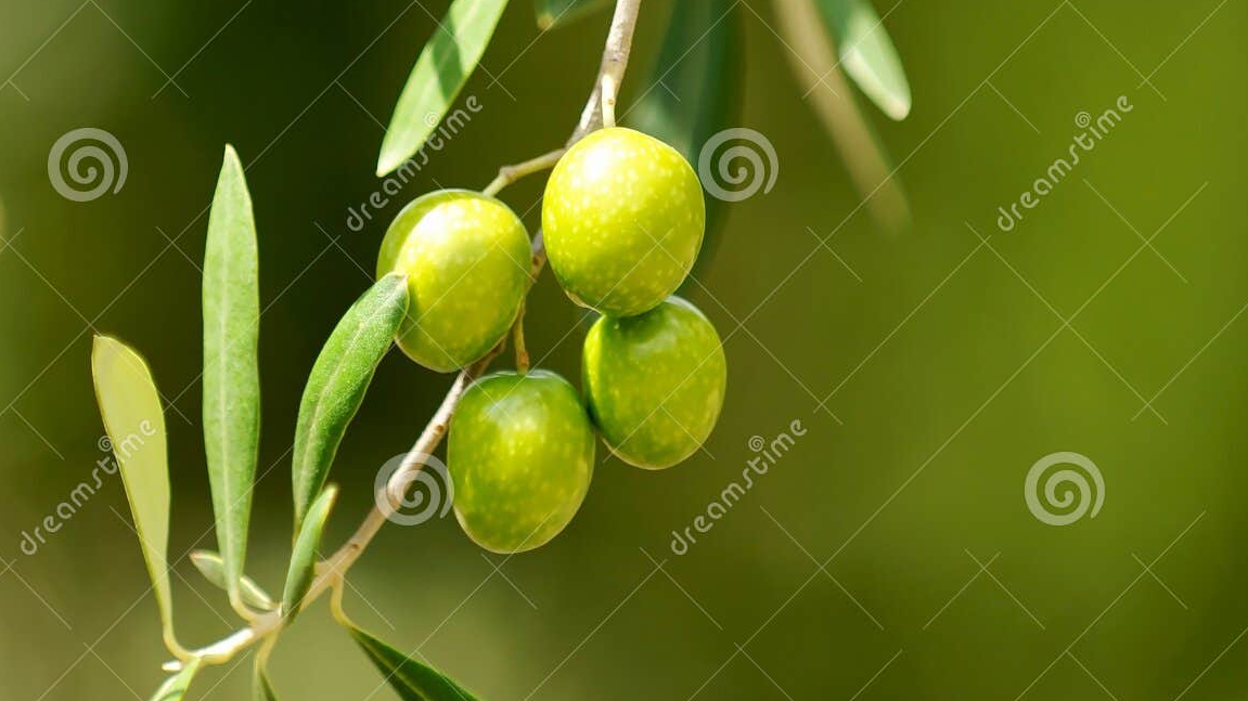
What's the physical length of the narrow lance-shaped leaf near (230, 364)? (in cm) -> 5.0
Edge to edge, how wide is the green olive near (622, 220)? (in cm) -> 1.7
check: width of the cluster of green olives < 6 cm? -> Yes
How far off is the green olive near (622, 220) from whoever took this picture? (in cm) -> 27.3
